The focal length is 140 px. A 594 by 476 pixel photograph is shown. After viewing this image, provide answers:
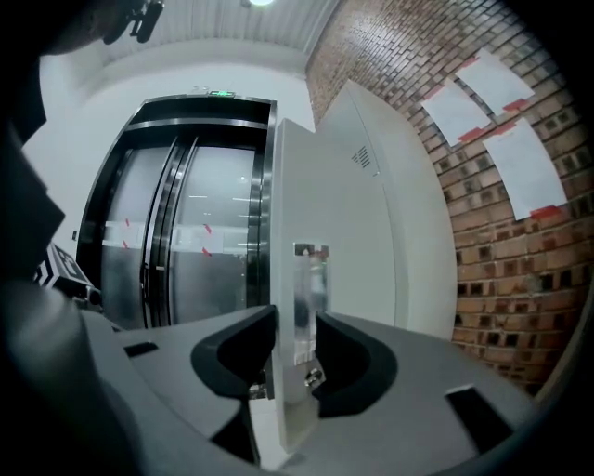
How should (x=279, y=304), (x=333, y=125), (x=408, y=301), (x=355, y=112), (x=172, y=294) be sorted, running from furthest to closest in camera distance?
1. (x=172, y=294)
2. (x=333, y=125)
3. (x=355, y=112)
4. (x=408, y=301)
5. (x=279, y=304)

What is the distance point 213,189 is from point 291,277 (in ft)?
4.788

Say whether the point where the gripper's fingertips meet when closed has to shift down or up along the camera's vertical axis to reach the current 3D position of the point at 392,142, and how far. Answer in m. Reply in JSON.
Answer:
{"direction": "up", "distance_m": 0.256}

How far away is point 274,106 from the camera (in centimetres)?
145.8

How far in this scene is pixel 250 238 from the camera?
1.238m

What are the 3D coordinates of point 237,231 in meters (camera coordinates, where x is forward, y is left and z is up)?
(1.214, 0.543, 0.039)

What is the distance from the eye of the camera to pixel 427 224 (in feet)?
0.612

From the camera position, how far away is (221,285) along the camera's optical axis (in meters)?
1.074

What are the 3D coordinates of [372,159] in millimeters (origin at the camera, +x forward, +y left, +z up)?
(292, -184, 187)

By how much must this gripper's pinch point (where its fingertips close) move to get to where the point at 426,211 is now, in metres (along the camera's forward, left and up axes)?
(0.081, -0.229, 0.095)

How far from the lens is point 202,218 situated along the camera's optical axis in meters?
1.132

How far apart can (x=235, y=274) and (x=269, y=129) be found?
5.069 ft

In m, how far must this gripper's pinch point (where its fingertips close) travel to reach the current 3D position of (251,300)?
1.186

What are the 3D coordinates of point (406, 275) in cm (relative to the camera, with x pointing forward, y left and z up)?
(21.5, -20.3, -7.3)

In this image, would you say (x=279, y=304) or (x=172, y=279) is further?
(x=172, y=279)

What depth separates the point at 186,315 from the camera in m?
0.918

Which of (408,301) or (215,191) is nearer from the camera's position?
(408,301)

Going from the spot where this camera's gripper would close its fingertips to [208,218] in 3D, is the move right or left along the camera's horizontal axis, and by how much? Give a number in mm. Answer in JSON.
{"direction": "left", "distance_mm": 800}

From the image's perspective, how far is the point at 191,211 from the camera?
110.7 cm

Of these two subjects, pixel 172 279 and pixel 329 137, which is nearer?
pixel 329 137

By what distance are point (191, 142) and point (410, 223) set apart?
200.6cm

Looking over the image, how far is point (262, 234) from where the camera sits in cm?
107.5

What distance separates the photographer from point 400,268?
0.222 metres

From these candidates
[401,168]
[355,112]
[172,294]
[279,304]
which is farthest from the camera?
[172,294]

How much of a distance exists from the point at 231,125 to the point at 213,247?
130.4cm

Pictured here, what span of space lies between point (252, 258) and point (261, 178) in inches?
32.31

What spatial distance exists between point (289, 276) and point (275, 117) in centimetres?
198.3
